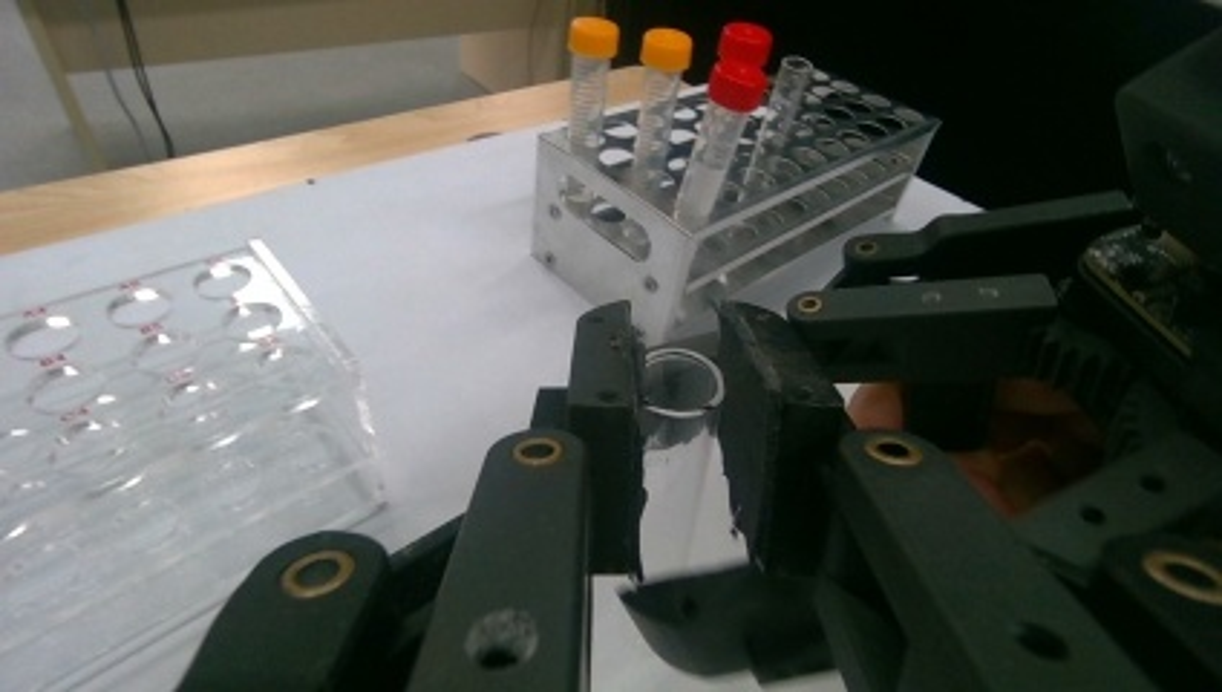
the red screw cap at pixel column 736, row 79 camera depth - 22.8 centimeters.
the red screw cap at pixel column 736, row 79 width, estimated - 2.0 centimeters.
